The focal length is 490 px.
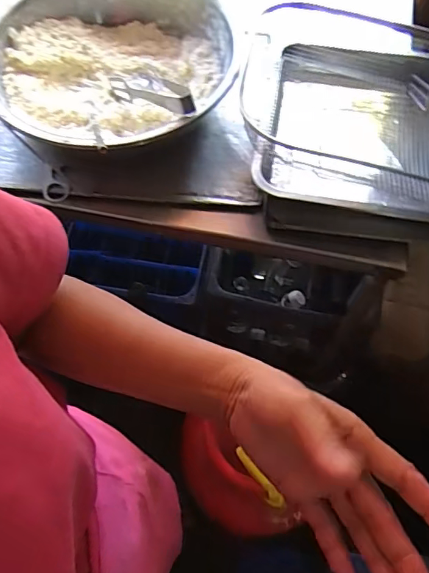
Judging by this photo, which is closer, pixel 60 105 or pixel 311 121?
pixel 60 105

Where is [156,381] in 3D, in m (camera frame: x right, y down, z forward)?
(-0.041, 0.067, 0.352)

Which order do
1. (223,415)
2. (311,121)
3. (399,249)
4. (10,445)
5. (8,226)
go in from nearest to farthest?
(10,445), (8,226), (223,415), (399,249), (311,121)

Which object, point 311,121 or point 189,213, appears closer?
point 189,213

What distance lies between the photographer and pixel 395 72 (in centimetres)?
64.4

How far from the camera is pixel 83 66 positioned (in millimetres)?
650

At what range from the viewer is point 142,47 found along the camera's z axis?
671 millimetres

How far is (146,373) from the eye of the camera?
35.3cm

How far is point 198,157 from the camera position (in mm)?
620

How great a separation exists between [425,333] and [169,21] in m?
0.70

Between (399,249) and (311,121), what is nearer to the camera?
(399,249)

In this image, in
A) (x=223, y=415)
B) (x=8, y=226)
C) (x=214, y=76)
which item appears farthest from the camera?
(x=214, y=76)

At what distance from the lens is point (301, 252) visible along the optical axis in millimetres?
578

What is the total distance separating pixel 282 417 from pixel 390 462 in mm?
66

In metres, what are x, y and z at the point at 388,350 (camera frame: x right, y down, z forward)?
(0.314, 0.114, 0.892)

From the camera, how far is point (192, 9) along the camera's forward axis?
633mm

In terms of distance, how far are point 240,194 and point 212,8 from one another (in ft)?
0.82

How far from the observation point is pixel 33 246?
1.067 feet

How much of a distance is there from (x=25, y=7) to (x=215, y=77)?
26.3 cm

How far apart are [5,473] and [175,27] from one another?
2.023 feet

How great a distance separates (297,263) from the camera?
0.95m

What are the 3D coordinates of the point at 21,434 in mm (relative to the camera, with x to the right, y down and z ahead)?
(-99, 75, 252)

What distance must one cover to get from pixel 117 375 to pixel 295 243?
29.4cm
